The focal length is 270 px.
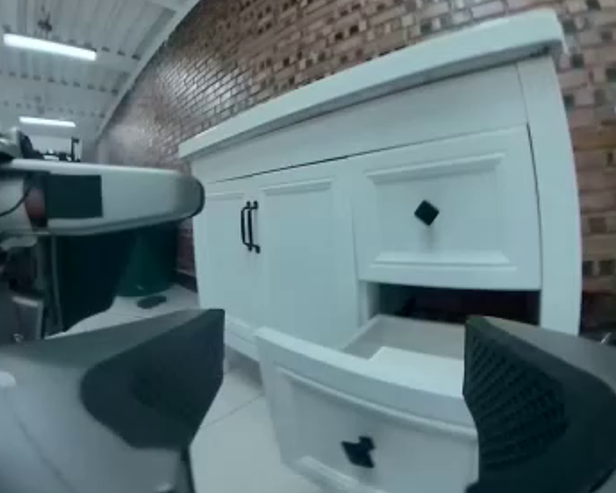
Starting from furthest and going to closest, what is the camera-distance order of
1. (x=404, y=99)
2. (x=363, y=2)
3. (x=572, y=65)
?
1. (x=363, y=2)
2. (x=572, y=65)
3. (x=404, y=99)

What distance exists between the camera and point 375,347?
1.515ft

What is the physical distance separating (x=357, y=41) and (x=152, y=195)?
1125mm

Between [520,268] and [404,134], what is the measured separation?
0.26m

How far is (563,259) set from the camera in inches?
10.28

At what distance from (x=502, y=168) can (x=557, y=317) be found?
0.704ft

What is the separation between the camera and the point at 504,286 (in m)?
0.32

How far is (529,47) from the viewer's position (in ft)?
0.68

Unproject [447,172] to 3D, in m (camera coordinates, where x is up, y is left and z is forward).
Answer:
(0.101, -0.200, 0.344)

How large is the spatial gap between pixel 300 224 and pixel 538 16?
0.53 meters

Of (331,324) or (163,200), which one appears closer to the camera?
(163,200)

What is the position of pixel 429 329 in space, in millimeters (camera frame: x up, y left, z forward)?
(-136, -186, 402)

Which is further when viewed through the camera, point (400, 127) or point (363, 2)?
point (363, 2)

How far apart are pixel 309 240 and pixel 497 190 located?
0.35 meters

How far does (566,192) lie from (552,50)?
186 mm

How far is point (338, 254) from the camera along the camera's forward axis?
0.50 m

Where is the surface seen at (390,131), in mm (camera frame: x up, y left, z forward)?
(183, -131, 391)

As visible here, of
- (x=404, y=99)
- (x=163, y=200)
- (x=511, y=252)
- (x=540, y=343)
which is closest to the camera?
(x=540, y=343)

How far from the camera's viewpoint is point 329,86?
41.0 centimetres

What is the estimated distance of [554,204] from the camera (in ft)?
0.84

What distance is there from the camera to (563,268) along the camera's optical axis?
10.32 inches

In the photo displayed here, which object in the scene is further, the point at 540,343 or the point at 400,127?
the point at 400,127

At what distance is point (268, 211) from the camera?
61.6cm
